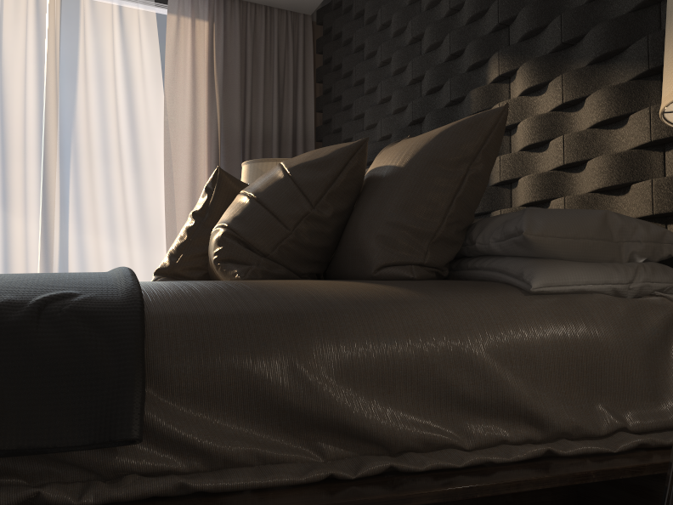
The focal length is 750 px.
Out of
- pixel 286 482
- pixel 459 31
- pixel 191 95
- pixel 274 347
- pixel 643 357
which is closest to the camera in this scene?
pixel 286 482

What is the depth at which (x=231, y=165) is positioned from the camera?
4.83 m

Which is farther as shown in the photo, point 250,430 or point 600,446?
point 600,446

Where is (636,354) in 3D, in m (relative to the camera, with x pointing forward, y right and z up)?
(1.59, 0.66, -0.23)

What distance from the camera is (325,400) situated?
136cm

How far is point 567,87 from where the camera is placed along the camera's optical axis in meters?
2.31

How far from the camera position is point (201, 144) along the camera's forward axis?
473 centimetres

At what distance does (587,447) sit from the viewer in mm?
1456

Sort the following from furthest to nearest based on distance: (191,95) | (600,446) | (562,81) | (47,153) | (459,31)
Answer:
(191,95), (47,153), (459,31), (562,81), (600,446)

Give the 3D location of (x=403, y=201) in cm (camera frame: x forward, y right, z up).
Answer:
(195, 17, 13)

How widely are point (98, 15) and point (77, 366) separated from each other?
380cm

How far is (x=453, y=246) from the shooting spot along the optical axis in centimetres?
198

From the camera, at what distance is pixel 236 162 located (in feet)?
15.8

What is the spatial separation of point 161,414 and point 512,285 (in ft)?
2.88

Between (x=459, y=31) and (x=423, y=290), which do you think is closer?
(x=423, y=290)

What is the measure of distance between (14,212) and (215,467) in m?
3.39

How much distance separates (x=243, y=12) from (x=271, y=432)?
13.6 feet

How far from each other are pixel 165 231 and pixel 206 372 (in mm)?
3480

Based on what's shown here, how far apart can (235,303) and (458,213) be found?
743 millimetres

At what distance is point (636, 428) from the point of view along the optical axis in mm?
1545

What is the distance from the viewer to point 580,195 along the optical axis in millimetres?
2253

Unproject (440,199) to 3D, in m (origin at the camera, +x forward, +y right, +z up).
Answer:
(1.93, 0.27, 0.14)
